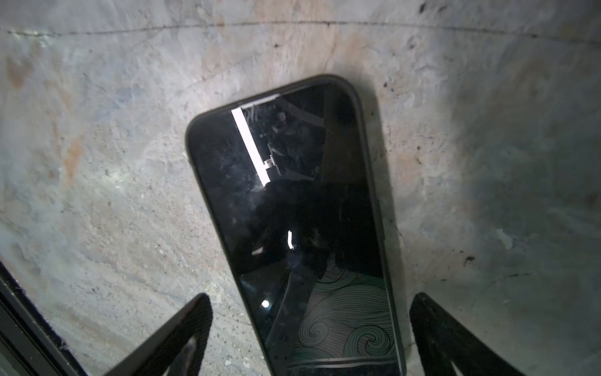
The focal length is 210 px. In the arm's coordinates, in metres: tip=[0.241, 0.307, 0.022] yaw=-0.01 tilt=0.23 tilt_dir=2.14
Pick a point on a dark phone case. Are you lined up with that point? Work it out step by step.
Dark phone case: pixel (282, 90)
Going straight down, the gripper lands at: (308, 291)
Error right in the picture ≈ -0.009 m
Error up in the picture ≈ 0.084 m
Picture right, in the arm's axes = (cos(yaw), sin(yaw)) = (cos(-0.01), sin(-0.01)) = (1.000, -0.010)
Picture up, in the arm's axes = (-sin(yaw), cos(yaw)) = (0.010, 1.000)
Move = error right × picture right + error up × picture up = -0.009 × (1.000, -0.010) + 0.084 × (0.010, 1.000) = (-0.008, 0.084) m
Target = tip + move = (0.241, 0.307) + (-0.008, 0.084) = (0.233, 0.391) m
Distance to move = √((-0.008)² + 0.084²) = 0.084 m
Lined up (within 0.02 m)? 0.084 ≥ 0.02, so no
